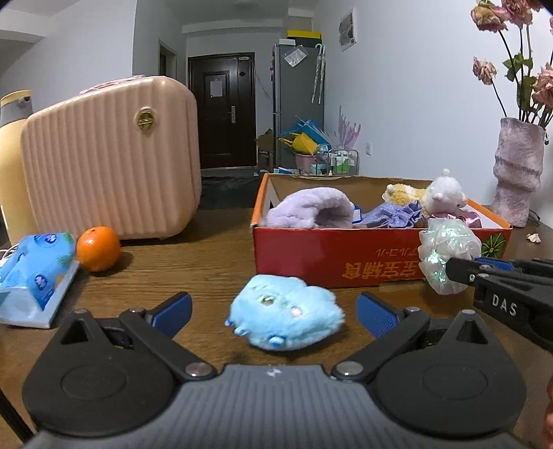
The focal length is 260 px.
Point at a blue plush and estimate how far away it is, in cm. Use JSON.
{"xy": [287, 314], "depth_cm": 17.8}
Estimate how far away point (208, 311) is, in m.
0.231
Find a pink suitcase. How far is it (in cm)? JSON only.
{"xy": [111, 162], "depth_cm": 28.9}
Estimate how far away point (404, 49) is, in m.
1.011
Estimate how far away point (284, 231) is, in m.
0.230
